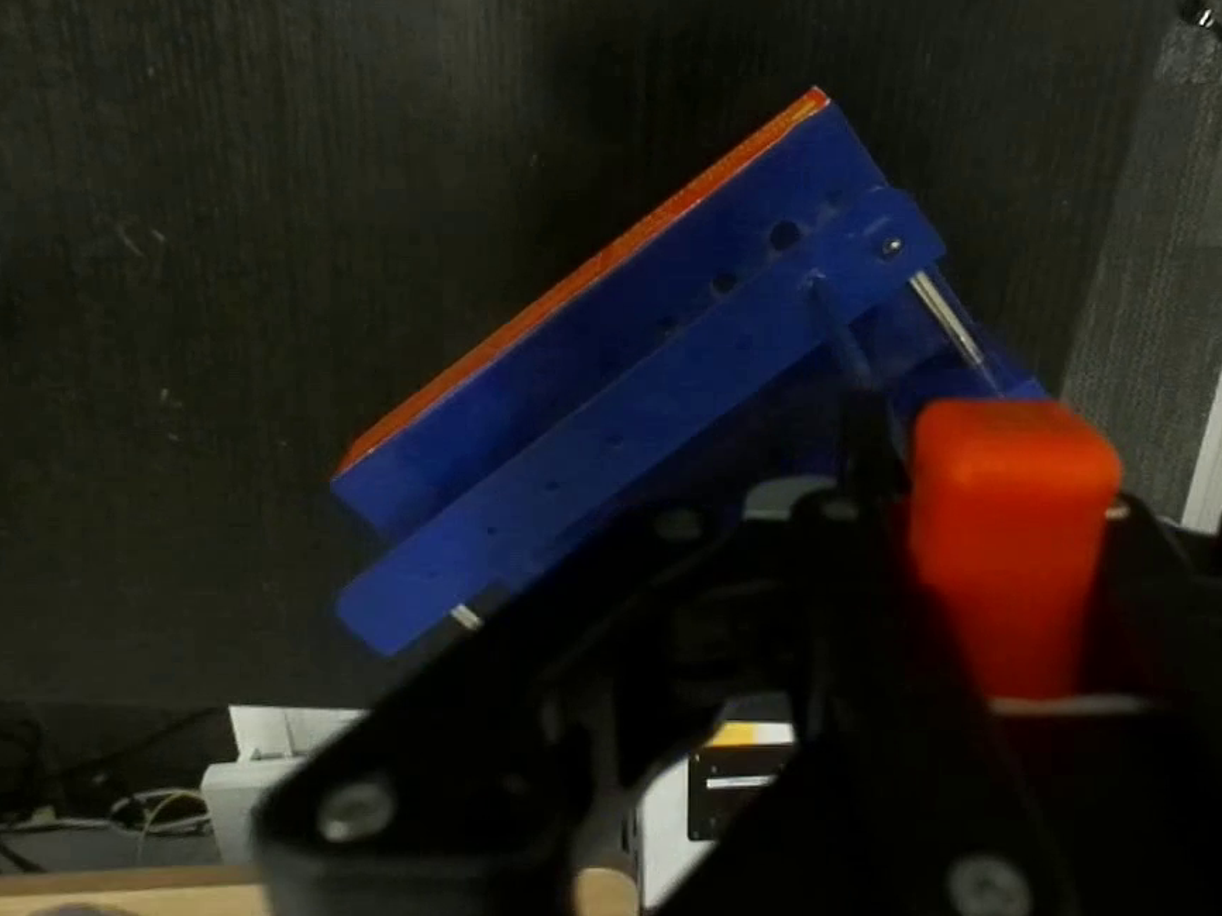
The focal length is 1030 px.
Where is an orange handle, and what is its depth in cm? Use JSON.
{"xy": [1011, 539], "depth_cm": 11.4}
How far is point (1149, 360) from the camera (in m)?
1.29
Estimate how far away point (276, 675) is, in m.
0.35
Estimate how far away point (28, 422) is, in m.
0.31
